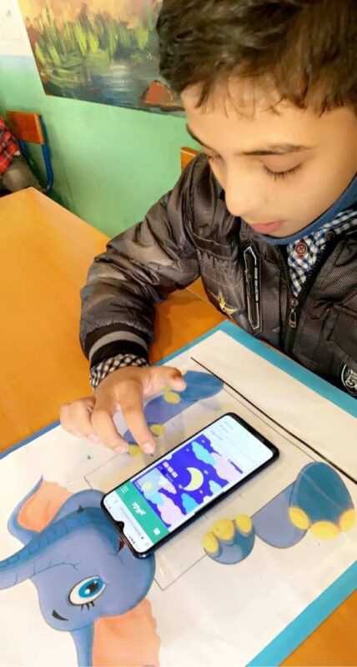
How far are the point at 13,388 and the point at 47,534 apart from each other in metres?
0.21

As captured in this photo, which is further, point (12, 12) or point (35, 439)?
point (12, 12)

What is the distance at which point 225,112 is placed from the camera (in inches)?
14.7

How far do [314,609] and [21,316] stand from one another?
0.51 meters

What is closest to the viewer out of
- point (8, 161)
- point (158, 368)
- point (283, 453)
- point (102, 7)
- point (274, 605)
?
point (274, 605)

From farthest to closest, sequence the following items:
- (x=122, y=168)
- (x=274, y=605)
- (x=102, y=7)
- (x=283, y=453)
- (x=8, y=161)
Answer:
(x=8, y=161) → (x=122, y=168) → (x=102, y=7) → (x=283, y=453) → (x=274, y=605)

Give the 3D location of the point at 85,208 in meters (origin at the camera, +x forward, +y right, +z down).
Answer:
(1.53, -0.28, -0.38)

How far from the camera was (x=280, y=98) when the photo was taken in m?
0.35

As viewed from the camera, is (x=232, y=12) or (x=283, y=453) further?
(x=283, y=453)

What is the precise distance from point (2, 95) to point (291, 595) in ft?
6.03

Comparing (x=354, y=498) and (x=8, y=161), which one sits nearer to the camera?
(x=354, y=498)

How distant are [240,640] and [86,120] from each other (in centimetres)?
120

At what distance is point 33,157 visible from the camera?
176 centimetres

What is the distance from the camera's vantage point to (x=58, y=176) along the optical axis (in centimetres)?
163

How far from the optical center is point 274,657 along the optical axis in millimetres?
322

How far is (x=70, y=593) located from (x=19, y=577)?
0.15 ft

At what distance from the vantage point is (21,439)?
50 centimetres

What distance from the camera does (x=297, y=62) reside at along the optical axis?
1.13 feet

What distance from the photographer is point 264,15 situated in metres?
0.33

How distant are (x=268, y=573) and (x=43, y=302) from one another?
48 centimetres

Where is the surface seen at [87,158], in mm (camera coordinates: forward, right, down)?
(1362, -249, -476)

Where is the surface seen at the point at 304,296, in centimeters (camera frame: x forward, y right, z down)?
(56, 14, -4)

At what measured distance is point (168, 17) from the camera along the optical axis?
0.40 m
